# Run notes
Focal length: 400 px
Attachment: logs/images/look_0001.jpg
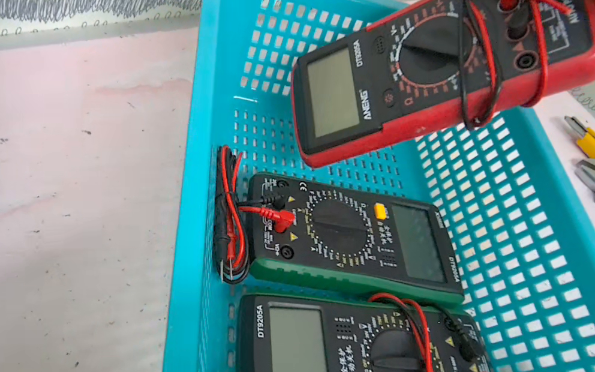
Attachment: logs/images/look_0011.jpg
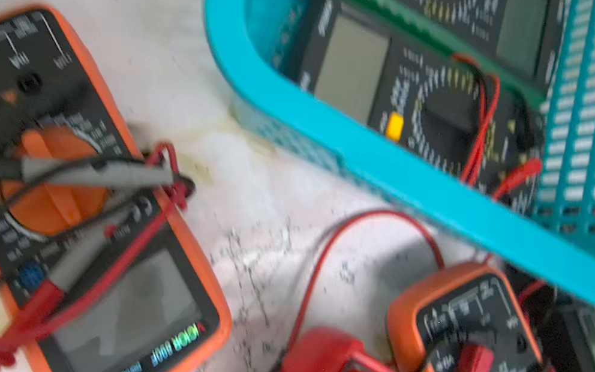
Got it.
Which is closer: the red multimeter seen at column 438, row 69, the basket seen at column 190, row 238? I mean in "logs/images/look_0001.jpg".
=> Comparing how far the red multimeter seen at column 438, row 69 and the basket seen at column 190, row 238 are from the camera, the nearer is the basket.
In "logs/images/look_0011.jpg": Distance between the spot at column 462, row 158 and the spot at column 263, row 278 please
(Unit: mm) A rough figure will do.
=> Going straight from the spot at column 462, row 158 to the spot at column 263, row 278 covers 133 millimeters.
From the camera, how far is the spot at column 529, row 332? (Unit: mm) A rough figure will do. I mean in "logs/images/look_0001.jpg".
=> The spot at column 529, row 332 has a depth from the camera of 295 millimeters.
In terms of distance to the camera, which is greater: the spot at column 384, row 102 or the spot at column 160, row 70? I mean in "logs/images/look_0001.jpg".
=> Between the spot at column 384, row 102 and the spot at column 160, row 70, the more distant from the lens is the spot at column 160, row 70.
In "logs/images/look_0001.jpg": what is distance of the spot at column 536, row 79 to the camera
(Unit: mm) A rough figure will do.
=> The depth of the spot at column 536, row 79 is 261 millimeters.
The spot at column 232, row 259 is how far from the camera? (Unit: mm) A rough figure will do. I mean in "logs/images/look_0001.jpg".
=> From where the picture was taken, the spot at column 232, row 259 is about 277 millimeters away.
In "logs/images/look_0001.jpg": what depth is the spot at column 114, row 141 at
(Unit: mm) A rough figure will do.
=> From where the picture was taken, the spot at column 114, row 141 is about 319 millimeters away.
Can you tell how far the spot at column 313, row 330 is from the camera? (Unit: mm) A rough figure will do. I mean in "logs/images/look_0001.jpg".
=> The depth of the spot at column 313, row 330 is 262 millimeters.
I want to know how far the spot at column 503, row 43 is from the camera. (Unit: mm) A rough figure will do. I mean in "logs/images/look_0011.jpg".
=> The estimated depth of the spot at column 503, row 43 from the camera is 296 millimeters.
